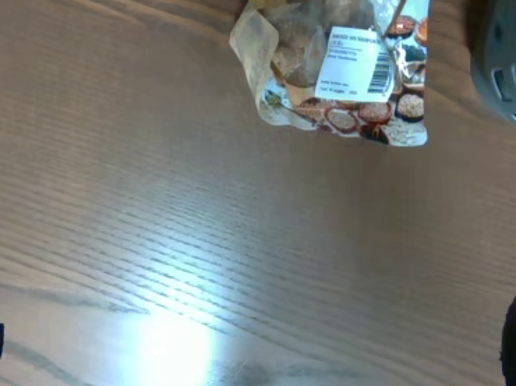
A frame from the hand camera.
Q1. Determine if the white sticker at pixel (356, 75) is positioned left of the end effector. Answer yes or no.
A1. No

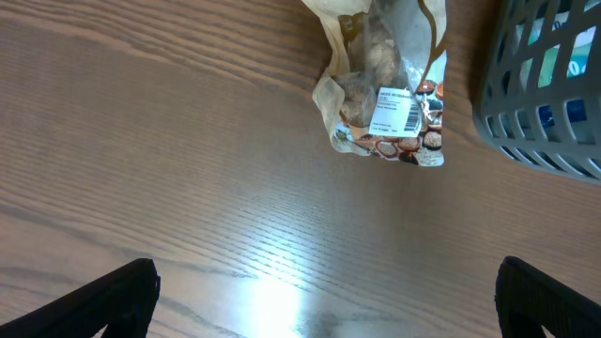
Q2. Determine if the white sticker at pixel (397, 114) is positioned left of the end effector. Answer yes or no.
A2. No

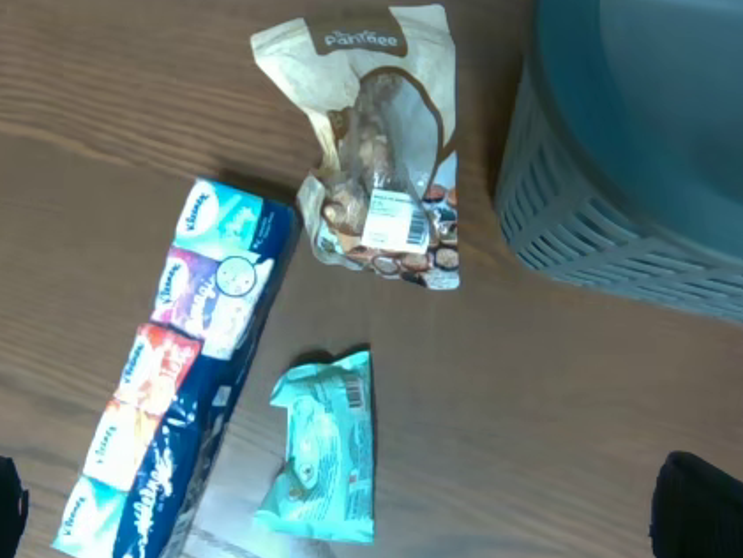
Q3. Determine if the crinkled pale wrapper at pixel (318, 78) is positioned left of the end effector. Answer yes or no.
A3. No

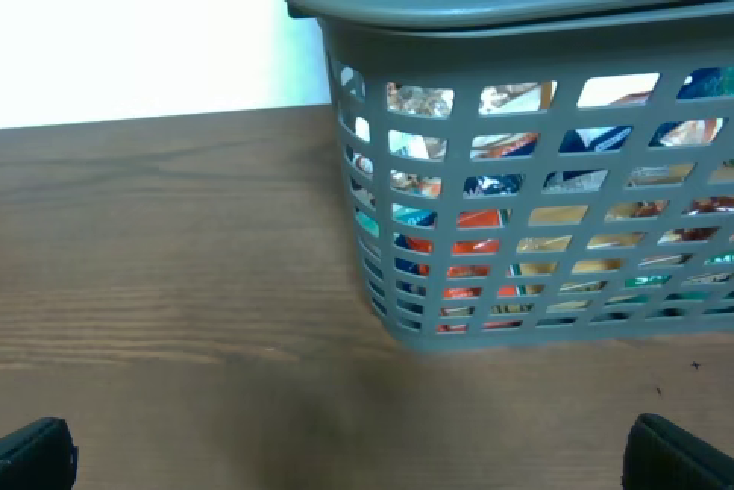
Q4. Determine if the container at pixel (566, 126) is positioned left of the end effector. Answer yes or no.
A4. No

